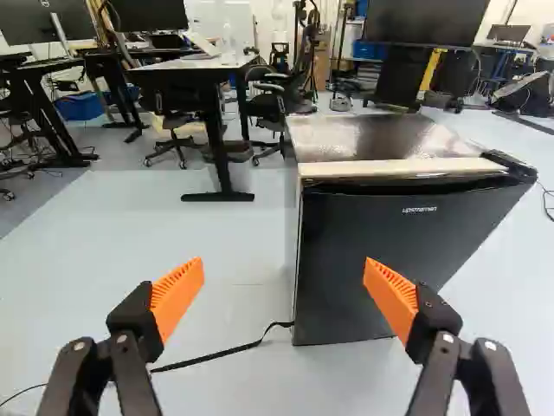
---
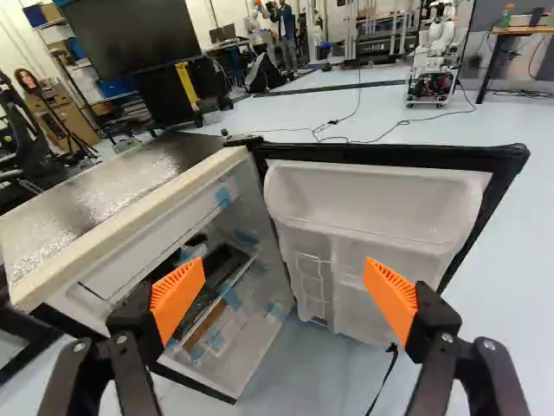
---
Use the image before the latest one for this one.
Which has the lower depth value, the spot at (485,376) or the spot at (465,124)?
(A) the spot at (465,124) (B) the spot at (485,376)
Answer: (B)
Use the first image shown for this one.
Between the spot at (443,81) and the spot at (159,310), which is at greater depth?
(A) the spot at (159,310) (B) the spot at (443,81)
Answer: (B)
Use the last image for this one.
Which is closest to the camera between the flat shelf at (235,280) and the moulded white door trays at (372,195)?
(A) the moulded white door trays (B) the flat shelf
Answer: (A)
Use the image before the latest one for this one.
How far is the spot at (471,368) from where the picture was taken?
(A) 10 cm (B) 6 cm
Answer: (A)
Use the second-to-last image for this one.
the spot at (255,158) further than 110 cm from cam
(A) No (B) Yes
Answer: (B)
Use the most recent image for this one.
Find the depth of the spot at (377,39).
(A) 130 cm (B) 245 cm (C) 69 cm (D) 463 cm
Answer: (D)
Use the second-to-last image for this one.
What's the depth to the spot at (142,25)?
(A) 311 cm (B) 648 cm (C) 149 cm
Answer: (C)
